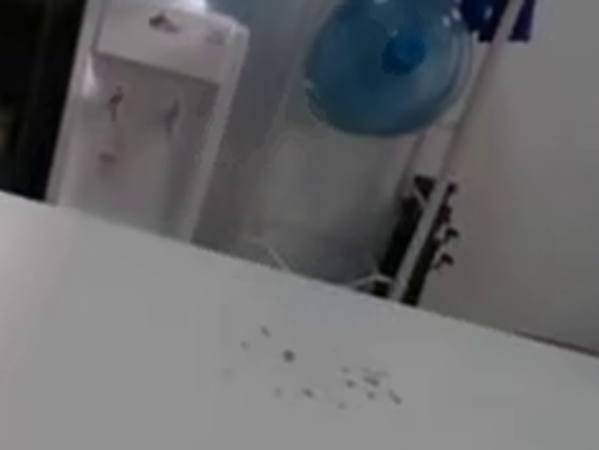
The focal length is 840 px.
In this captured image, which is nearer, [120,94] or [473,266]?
[120,94]

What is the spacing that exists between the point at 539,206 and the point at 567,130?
17.5 cm

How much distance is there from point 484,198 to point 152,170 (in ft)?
2.696

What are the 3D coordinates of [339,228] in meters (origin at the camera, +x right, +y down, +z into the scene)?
(0.084, 0.012, 2.026)

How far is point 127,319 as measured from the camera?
521mm

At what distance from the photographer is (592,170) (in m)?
2.058

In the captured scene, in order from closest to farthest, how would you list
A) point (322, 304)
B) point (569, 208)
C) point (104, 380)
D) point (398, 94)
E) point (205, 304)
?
point (104, 380) → point (205, 304) → point (322, 304) → point (398, 94) → point (569, 208)

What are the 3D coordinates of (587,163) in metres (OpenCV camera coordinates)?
(0.617, -0.128, 2.050)

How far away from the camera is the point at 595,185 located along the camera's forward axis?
2.069 meters

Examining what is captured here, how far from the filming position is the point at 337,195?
200.3 centimetres

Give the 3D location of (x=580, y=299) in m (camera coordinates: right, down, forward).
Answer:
(0.645, 0.184, 2.154)

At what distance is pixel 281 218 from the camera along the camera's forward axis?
2.007 m

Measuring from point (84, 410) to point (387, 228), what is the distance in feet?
5.347

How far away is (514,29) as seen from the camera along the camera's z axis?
5.242 ft

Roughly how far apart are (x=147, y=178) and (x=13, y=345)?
3.869ft

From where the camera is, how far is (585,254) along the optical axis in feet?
6.945

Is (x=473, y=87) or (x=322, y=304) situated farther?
(x=473, y=87)

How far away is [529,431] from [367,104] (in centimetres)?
103.5

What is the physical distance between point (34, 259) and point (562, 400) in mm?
386

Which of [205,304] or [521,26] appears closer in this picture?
[205,304]

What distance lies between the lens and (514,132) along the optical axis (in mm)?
2013

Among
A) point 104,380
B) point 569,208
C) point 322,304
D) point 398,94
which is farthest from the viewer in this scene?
point 569,208

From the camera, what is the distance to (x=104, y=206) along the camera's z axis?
161.0 cm
